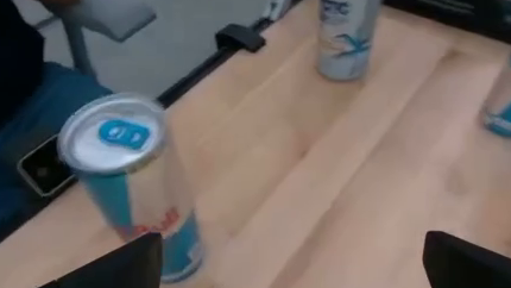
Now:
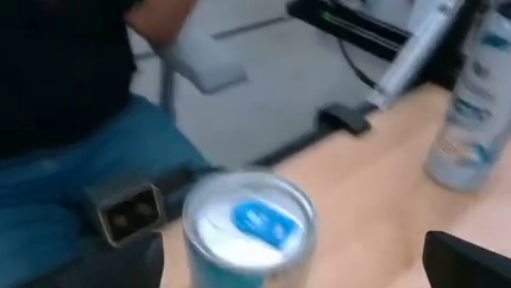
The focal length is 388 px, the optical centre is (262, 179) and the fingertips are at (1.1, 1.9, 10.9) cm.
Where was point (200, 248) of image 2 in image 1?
[74, 162]
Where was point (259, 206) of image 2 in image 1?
[119, 122]
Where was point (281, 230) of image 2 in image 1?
[138, 135]
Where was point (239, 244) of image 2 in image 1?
[107, 154]
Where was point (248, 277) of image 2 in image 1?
[116, 176]
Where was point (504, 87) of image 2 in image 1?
out of view
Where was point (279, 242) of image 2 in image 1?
[139, 145]
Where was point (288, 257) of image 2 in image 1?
[144, 153]
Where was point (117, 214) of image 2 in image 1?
[38, 168]
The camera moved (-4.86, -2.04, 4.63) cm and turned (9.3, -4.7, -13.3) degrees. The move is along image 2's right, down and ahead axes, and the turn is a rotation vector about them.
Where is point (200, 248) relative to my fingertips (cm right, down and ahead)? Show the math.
Match in image 1: (74, 162)
Lens distortion: small
With the camera's turn undone = (74, 162) rotated by (-9.3, 4.7, 13.3) degrees = (113, 186)
Shift in x = 113 - 200 = -87 px
Pixels from centre = 113 - 262 = -149 px
Depth = (focal length * move right - pixels from centre * move ahead) / shift = (388 * (-4.86) - (-149) * 4.63) / (-87) = (-1885.68 - (-689.87)) / (-87) = -1195.81 / (-87) = 13.7 cm
Right of the camera = (x - centre x) * depth / focal length = (200 - 262) * 13.7 / 388 = -2.2 cm
Down from the camera = (y - centre y) * depth / focal length = (248 - 179) * 13.7 / 388 = 2.4 cm
From the fingertips = (right, down, depth) - fingertips = (-2.2, 2.4, 13.7) - (1.1, 1.9, 10.9) = (-3.3, 0.5, 2.8) cm
If I closed now, would that point be between the fingertips? no
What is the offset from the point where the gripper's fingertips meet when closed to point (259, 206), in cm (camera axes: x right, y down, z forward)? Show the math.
Match in image 1: (119, 122)
Lens distortion: small
With the camera's turn undone = (119, 122) rotated by (-9.3, 4.7, 13.3) degrees = (165, 159)
Shift in x = 165 - 259 = -94 px
Pixels from centre = 165 - 262 = -97 px
Depth = (focal length * move right - pixels from centre * move ahead) / shift = (388 * (-4.86) - (-97) * 4.63) / (-94) = (-1885.68 - (-449.11)) / (-94) = -1436.57 / (-94) = 15.3 cm
Right of the camera = (x - centre x) * depth / focal length = (259 - 262) * 15.3 / 388 = -0.1 cm
Down from the camera = (y - centre y) * depth / focal length = (206 - 179) * 15.3 / 388 = 1.1 cm
From the fingertips = (right, down, depth) - fingertips = (-0.1, 1.1, 15.3) - (1.1, 1.9, 10.9) = (-1.2, -0.8, 4.4) cm
If I closed now, would that point be between the fingertips? no
